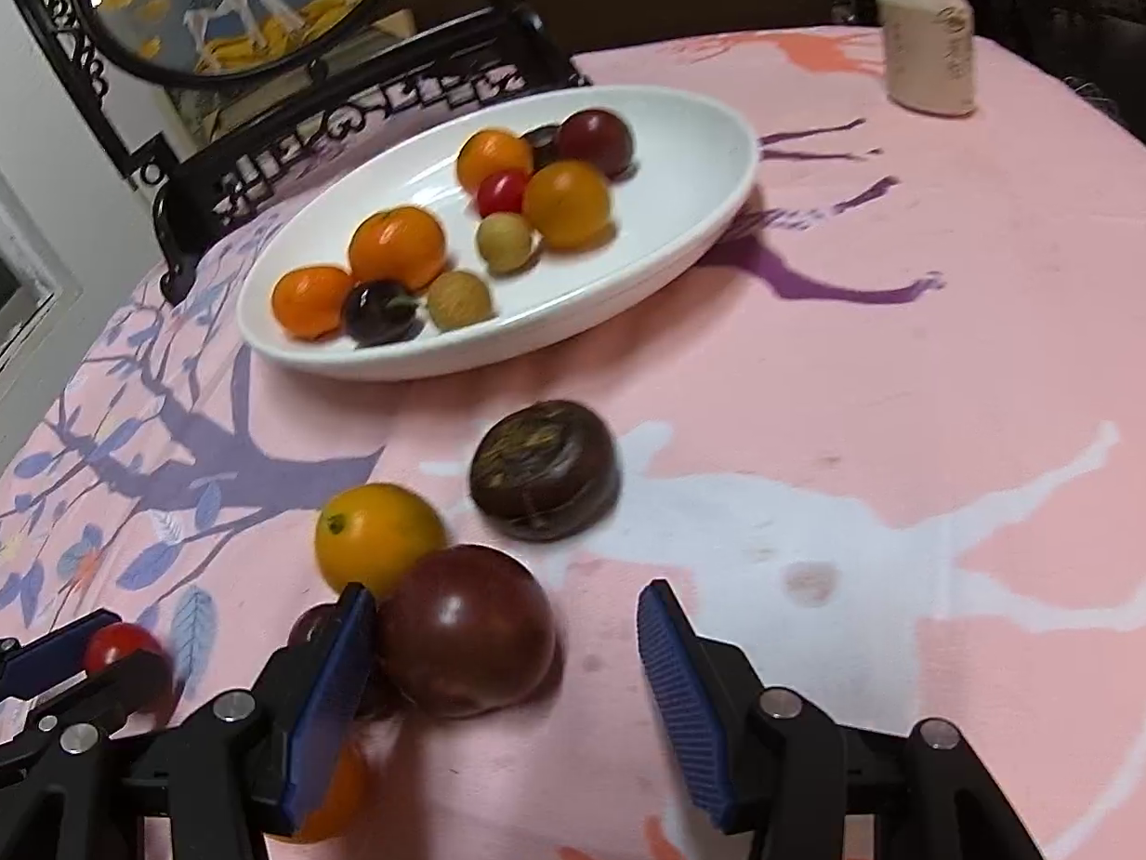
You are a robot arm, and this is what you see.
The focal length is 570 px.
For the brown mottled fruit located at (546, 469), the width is 4.0 cm.
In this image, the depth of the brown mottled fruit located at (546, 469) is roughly 14.3 cm.
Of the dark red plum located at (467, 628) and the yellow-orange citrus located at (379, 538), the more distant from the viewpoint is the yellow-orange citrus.
